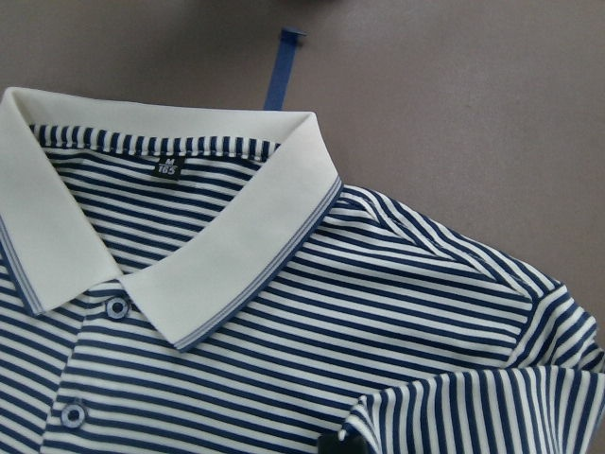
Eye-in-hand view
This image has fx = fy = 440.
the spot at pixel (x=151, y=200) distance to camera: 9.0 in
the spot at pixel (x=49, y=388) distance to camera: 8.1 in
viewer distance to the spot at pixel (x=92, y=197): 9.0 in
